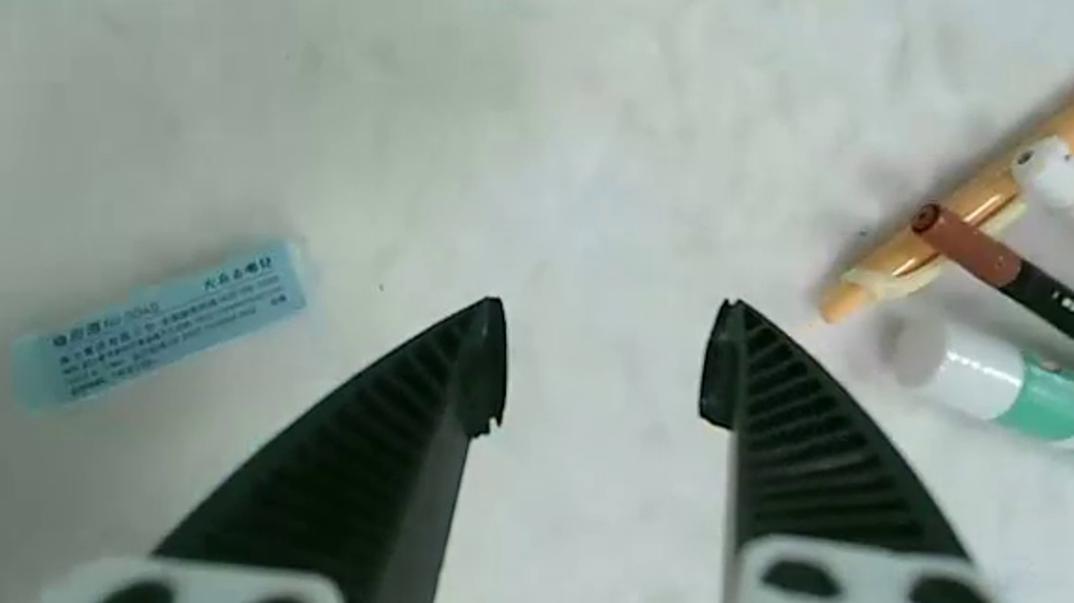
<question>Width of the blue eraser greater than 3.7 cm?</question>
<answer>no</answer>
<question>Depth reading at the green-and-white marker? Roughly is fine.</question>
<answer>20 cm</answer>
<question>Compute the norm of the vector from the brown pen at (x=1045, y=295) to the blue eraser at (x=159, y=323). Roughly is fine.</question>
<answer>20 cm</answer>
